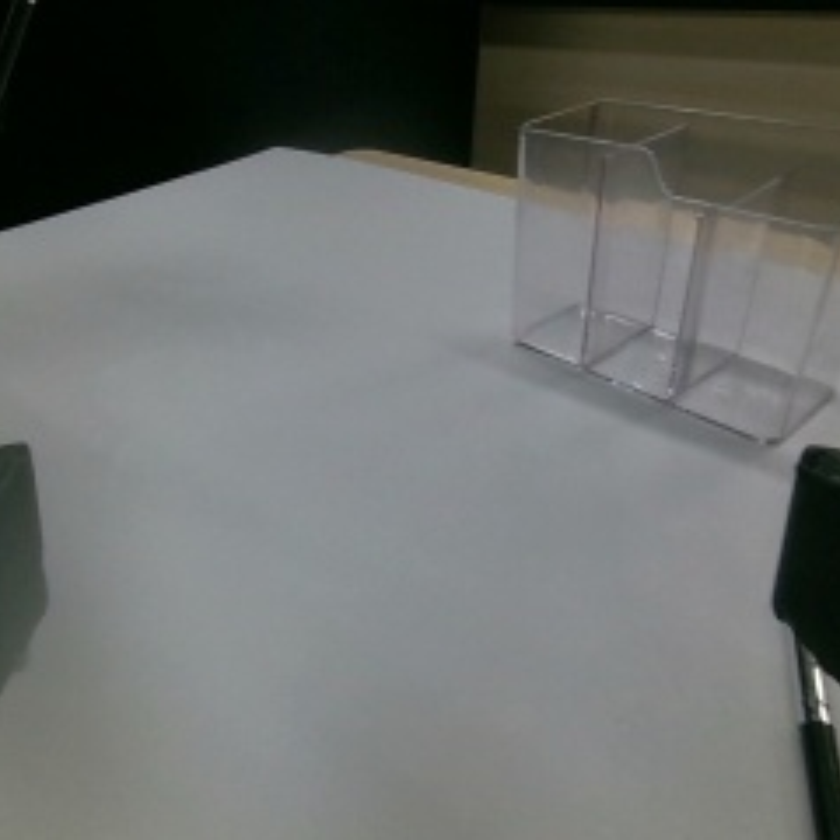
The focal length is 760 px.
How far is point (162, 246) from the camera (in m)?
0.511
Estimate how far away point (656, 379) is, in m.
0.307
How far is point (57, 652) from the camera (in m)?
0.229
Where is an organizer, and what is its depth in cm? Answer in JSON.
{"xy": [701, 218], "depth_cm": 26.3}
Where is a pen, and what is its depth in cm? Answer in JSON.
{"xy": [817, 726], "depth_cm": 18.4}
